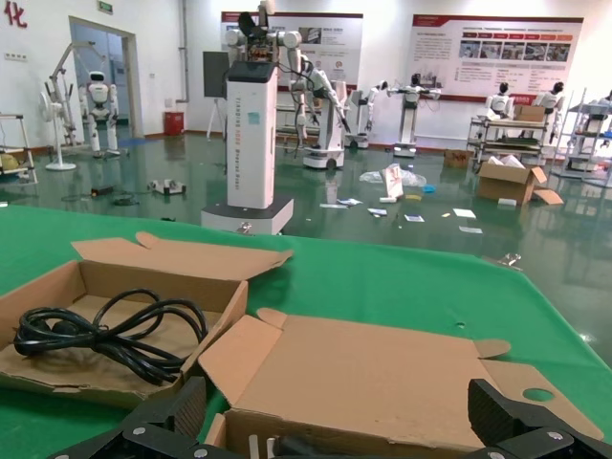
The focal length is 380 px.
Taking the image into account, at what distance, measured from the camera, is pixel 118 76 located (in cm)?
613.8

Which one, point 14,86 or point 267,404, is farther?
point 14,86

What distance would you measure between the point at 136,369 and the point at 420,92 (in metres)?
7.081

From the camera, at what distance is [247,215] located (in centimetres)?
252.6

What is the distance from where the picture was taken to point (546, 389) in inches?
15.69

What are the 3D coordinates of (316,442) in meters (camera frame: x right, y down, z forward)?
(0.007, 0.158, 0.279)

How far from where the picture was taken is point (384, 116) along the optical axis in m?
6.783

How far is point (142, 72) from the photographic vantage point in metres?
6.245

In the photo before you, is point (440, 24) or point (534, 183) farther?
point (440, 24)

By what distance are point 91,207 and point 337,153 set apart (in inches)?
129.27

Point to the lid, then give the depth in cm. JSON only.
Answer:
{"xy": [382, 363], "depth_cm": 39.7}

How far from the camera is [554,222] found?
12.476ft

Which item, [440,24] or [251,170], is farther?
[440,24]

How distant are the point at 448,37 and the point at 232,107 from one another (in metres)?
5.440

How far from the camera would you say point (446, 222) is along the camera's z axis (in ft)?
11.783

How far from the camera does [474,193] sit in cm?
476.7

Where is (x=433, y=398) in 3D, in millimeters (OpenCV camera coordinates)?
(116, 154, 345)

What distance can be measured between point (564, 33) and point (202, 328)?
777.2cm
